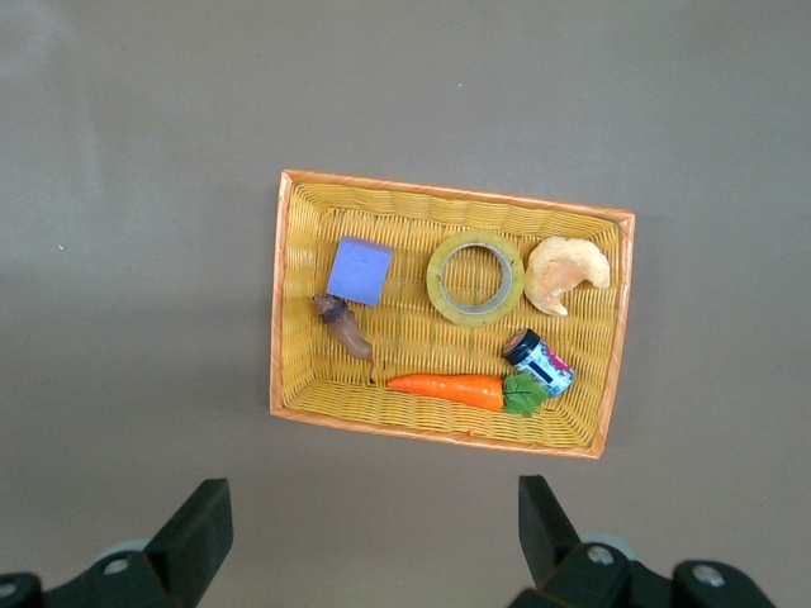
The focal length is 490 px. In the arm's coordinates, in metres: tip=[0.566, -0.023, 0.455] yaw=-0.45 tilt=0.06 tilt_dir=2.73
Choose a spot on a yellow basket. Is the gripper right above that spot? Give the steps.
Yellow basket: pixel (319, 385)
Where the gripper would land: (418, 314)
Offset right in the image: about -0.121 m
Offset up in the image: about -0.085 m
Image right, in the arm's axes = (cos(yaw), sin(yaw)) = (cos(-0.45), sin(-0.45)) = (0.900, -0.435)
Image up, in the arm's axes = (-sin(yaw), cos(yaw)) = (0.435, 0.900)
Move = offset right * image right + offset up * image up = -0.121 * (0.900, -0.435) + (-0.085) * (0.435, 0.900) = (-0.146, -0.024) m
New position = tip + move = (0.566, -0.023) + (-0.146, -0.024) = (0.420, -0.047) m
Distance to move = sqrt((-0.146)^2 + (-0.024)^2) = 0.148 m
Lined up (within 0.02 m)? 0.148 >= 0.02, so no
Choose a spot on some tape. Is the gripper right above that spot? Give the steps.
Tape: pixel (485, 313)
Where the gripper would land: (418, 314)
Offset right in the image: about 0.075 m
Offset up in the image: about 0.006 m
Image right, in the arm's axes = (cos(yaw), sin(yaw)) = (cos(-0.45), sin(-0.45)) = (0.900, -0.435)
Image up, in the arm's axes = (-sin(yaw), cos(yaw)) = (0.435, 0.900)
Move = offset right * image right + offset up * image up = 0.075 * (0.900, -0.435) + 0.006 * (0.435, 0.900) = (0.070, -0.027) m
New position = tip + move = (0.566, -0.023) + (0.070, -0.027) = (0.636, -0.050) m
Distance to move = sqrt(0.070^2 + (-0.027)^2) = 0.075 m
Lined up (within 0.02 m)? 0.075 >= 0.02, so no
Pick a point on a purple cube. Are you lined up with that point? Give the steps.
Purple cube: pixel (361, 262)
Where the gripper would land: (418, 314)
Offset right in the image: about -0.060 m
Offset up in the image: about 0.063 m
Image right, in the arm's axes = (cos(yaw), sin(yaw)) = (cos(-0.45), sin(-0.45)) = (0.900, -0.435)
Image up, in the arm's axes = (-sin(yaw), cos(yaw)) = (0.435, 0.900)
Move = offset right * image right + offset up * image up = -0.060 * (0.900, -0.435) + 0.063 * (0.435, 0.900) = (-0.027, 0.083) m
New position = tip + move = (0.566, -0.023) + (-0.027, 0.083) = (0.539, 0.060) m
Distance to move = sqrt((-0.027)^2 + 0.083^2) = 0.087 m
Lined up (within 0.02 m)? 0.087 >= 0.02, so no
